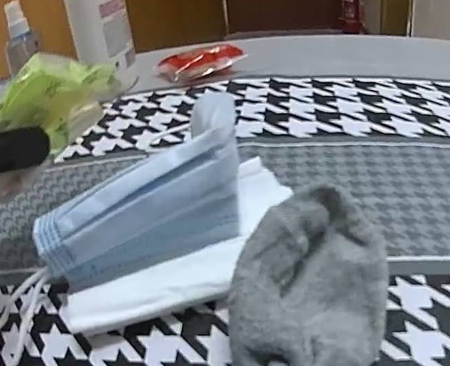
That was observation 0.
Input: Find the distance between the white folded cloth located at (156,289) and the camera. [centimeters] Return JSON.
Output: {"estimate_cm": 15.8}
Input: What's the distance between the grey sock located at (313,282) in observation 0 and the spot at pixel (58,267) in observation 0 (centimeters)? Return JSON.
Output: {"estimate_cm": 10.5}
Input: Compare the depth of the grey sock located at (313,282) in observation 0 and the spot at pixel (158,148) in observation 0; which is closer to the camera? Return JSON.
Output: {"estimate": "grey sock located at (313,282) in observation 0"}
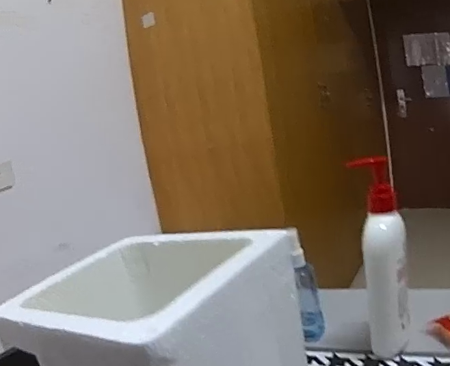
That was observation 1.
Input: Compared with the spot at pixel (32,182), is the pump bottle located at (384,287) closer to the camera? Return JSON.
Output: {"estimate": true}
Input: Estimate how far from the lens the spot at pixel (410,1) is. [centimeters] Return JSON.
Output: {"estimate_cm": 332.9}
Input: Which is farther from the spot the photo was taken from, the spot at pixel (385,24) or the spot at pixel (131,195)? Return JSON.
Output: {"estimate": "spot at pixel (385,24)"}
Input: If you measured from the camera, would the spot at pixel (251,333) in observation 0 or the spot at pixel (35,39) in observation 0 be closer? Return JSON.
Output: {"estimate": "spot at pixel (251,333) in observation 0"}
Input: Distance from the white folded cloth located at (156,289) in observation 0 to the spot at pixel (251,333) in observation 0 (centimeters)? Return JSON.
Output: {"estimate_cm": 5.0}
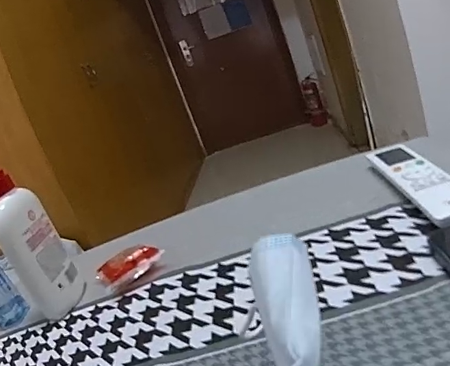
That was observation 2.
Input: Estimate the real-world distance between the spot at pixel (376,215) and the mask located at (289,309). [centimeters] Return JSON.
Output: {"estimate_cm": 27.9}
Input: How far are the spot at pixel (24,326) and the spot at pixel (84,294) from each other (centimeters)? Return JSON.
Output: {"estimate_cm": 9.2}
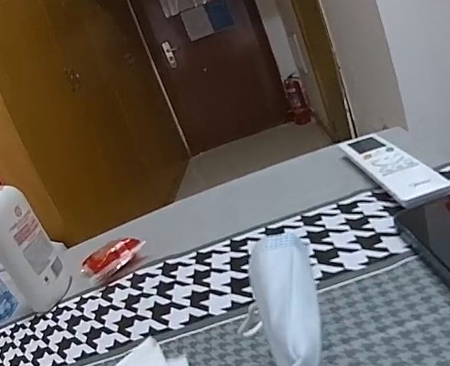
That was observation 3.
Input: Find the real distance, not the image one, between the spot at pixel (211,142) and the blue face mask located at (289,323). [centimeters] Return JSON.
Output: {"estimate_cm": 394.3}
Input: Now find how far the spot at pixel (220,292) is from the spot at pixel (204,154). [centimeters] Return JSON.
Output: {"estimate_cm": 366.1}
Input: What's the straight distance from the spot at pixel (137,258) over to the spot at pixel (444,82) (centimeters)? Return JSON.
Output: {"estimate_cm": 116.2}
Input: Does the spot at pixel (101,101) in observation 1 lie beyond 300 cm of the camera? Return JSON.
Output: {"estimate": false}
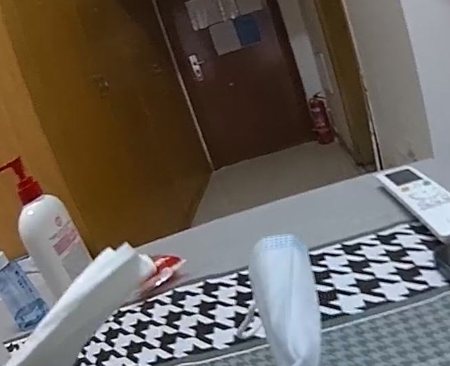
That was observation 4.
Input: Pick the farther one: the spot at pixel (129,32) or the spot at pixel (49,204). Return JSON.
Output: {"estimate": "spot at pixel (129,32)"}
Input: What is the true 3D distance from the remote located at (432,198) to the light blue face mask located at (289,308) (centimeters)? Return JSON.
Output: {"estimate_cm": 32.4}
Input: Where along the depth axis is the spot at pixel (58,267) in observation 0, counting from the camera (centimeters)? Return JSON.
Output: {"estimate_cm": 16.5}
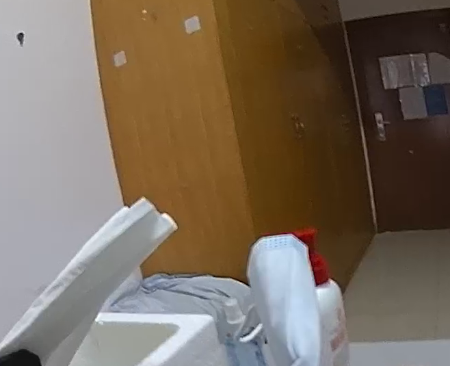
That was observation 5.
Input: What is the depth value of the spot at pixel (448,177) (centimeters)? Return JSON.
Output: {"estimate_cm": 340.2}
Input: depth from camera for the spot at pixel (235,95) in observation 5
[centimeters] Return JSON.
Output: {"estimate_cm": 154.5}
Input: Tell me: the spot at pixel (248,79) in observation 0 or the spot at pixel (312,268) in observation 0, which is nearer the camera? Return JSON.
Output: {"estimate": "spot at pixel (312,268) in observation 0"}
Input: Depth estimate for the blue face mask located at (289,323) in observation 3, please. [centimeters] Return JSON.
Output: {"estimate_cm": 11.1}
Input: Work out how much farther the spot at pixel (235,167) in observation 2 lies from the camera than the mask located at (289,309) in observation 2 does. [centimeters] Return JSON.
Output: {"estimate_cm": 328.8}
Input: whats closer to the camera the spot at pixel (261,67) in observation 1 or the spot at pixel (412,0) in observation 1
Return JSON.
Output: {"estimate": "spot at pixel (261,67) in observation 1"}
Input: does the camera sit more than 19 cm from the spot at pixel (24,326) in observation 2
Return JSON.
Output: {"estimate": true}
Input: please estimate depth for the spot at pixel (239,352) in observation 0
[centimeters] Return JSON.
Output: {"estimate_cm": 12.3}
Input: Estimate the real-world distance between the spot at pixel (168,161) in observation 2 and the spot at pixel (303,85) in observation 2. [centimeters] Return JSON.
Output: {"estimate_cm": 149.6}
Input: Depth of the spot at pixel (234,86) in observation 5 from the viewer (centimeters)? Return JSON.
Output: {"estimate_cm": 154.7}
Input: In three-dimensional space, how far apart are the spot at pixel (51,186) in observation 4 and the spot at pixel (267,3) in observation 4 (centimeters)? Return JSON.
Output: {"estimate_cm": 282.7}
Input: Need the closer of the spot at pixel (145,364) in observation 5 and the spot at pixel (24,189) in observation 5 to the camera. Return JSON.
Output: {"estimate": "spot at pixel (145,364) in observation 5"}
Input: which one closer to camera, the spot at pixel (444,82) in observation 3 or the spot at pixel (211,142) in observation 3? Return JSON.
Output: {"estimate": "spot at pixel (444,82) in observation 3"}
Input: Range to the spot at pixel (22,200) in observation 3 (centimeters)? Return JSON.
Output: {"estimate_cm": 44.8}
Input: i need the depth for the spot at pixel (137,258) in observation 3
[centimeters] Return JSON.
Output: {"estimate_cm": 45.6}
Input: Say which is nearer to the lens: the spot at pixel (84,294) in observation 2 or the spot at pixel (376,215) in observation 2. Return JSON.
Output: {"estimate": "spot at pixel (376,215) in observation 2"}
